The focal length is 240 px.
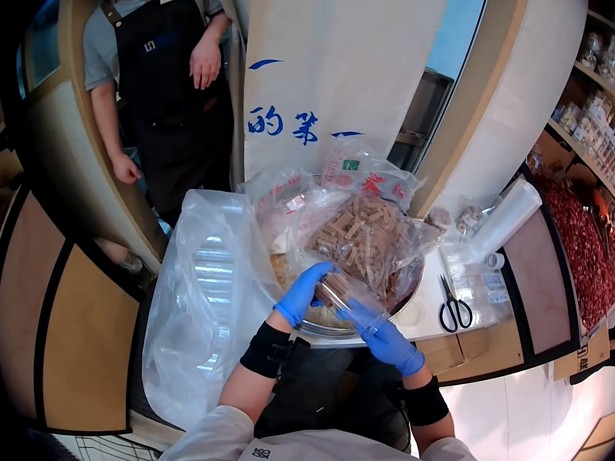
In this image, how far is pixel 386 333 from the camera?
356 millimetres

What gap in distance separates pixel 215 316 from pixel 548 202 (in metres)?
0.979

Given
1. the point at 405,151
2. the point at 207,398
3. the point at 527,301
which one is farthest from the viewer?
the point at 405,151

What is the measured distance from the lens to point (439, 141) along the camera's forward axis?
0.640m

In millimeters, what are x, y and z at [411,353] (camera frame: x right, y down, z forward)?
(174, 213, 336)

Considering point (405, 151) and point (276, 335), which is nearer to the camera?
point (276, 335)

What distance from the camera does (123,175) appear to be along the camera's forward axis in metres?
0.530

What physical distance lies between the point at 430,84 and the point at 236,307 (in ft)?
2.835

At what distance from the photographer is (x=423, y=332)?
0.509 meters

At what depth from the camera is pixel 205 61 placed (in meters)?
0.446

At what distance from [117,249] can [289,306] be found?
2.978ft

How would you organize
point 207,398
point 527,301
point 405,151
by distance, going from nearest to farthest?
point 207,398, point 527,301, point 405,151

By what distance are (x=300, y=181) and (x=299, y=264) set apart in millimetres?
240

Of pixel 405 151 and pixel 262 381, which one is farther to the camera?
pixel 405 151

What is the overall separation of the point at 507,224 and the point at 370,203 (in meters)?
0.466

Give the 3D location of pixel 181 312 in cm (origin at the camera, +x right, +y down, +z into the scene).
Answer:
(-27.5, 17.6, 43.9)

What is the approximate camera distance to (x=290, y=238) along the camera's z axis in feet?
1.841

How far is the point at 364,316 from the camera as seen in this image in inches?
14.98

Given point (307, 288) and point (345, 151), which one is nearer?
point (307, 288)

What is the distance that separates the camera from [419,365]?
1.050ft

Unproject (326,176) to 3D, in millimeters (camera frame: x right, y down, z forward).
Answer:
(55, -156, 673)

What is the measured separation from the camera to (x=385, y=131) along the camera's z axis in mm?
678

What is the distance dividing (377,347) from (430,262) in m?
0.394
